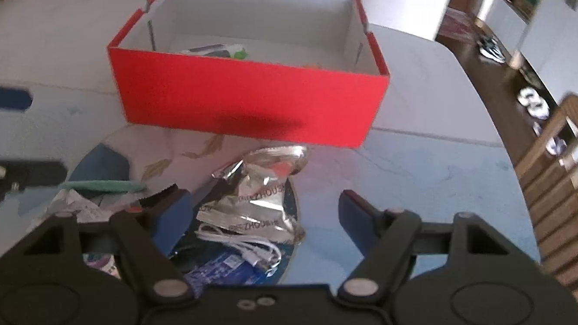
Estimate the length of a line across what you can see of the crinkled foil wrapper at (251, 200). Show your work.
Real span ≈ 7.5 cm
Edges: (250, 234), (253, 151)
Span in the image = √((253 − 250)² + (234 − 151)²) = 83 px
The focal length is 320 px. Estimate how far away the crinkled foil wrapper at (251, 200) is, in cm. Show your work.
Depth = focal length × real span ÷ span in the image = 320 × 7.5 ÷ 83 = 28.9 cm
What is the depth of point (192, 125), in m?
0.357
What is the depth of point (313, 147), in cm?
36.3
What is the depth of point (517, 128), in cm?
157.2
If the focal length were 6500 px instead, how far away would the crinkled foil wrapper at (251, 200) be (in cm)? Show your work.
Depth = focal length × real span ÷ span in the image = 6500 × 7.5 ÷ 83 = 587.3 cm
